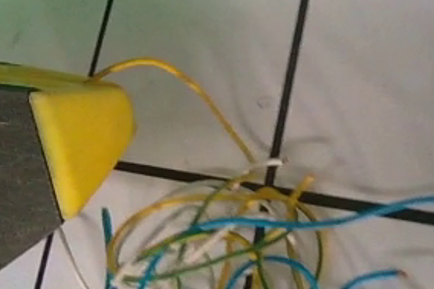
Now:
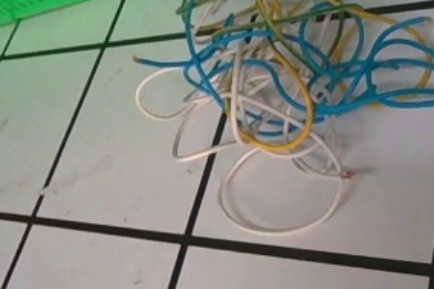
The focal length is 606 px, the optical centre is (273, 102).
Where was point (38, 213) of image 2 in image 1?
hidden
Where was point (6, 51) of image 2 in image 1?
out of view
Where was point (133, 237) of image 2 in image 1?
[198, 184]
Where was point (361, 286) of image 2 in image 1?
out of view
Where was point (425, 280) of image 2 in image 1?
out of view
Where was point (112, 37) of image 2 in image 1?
out of view
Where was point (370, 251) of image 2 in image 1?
out of view
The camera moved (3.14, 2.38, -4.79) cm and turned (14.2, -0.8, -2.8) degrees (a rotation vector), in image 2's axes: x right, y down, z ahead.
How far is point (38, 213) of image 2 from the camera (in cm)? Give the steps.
Match in image 1: hidden, so can't triangulate
Depth ≈ 29.1 cm
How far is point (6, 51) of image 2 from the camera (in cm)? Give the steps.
Match in image 1: out of view, so can't triangulate
Depth ≈ 38.7 cm
